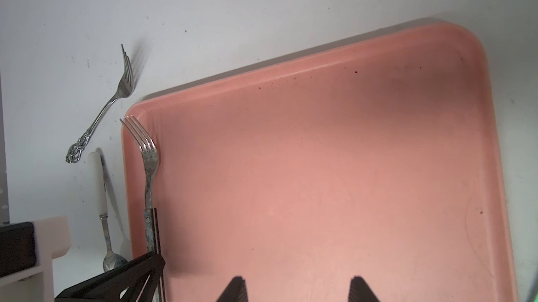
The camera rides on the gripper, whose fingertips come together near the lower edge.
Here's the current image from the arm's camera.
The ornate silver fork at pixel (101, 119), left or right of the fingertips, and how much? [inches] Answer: Left: 10.8 in
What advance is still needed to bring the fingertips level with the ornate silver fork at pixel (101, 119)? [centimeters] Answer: 25.4 cm
